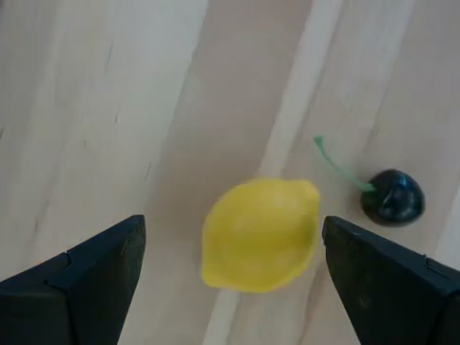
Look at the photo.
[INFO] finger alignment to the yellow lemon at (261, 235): Right: 10 millimetres, down: 6 millimetres.
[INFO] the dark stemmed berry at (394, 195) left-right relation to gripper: Right.
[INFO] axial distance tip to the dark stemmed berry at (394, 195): 31 millimetres.
